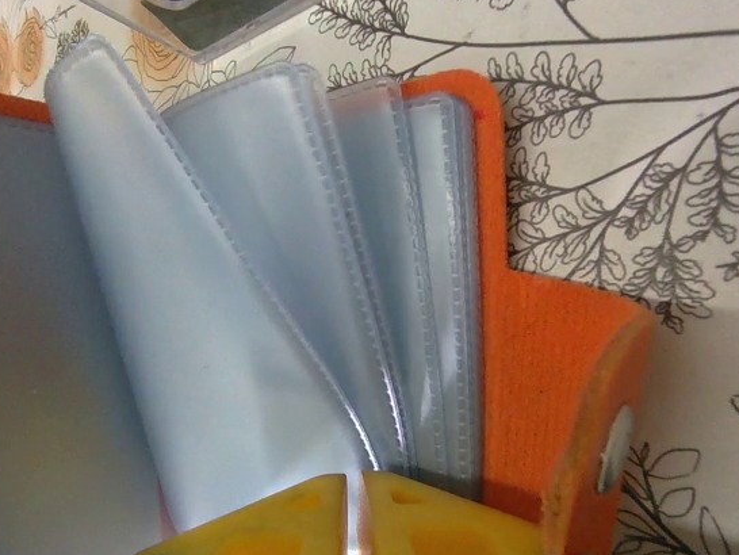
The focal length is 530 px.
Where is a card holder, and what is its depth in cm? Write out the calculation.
Position in the image: (439, 118)
Edge pixels: (436, 92), (482, 463)
Size in pixels = sqrt((482 - 436)^2 + (463 - 92)^2) = 374 px
True size ≈ 5.6 cm
Depth = focal length * true size / size in pixels = 530 * 5.6 / 374 = 7.9 cm
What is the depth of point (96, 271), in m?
0.10
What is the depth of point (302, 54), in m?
0.11
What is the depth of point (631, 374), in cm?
6.6
